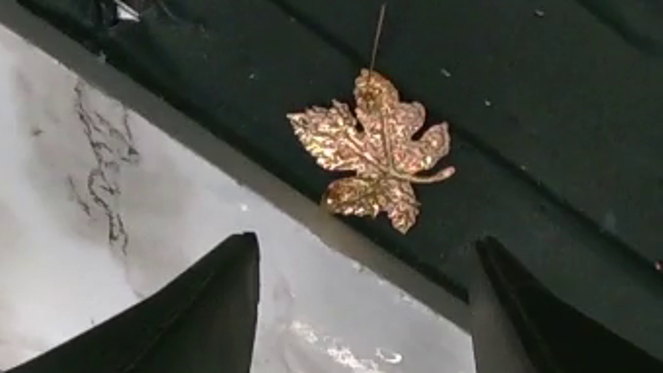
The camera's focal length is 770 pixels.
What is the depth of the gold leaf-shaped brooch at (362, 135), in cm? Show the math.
True span ≈ 2.9 cm
Edge pixels: (314, 161), (423, 104)
Apparent span = √((423 - 314)² + (161 - 104)²) = 123 px
Depth = focal length · true span / apparent span = 770 · 2.9 / 123 = 18.2 cm
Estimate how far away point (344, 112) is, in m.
0.179
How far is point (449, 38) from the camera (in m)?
0.172
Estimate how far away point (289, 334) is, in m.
0.193
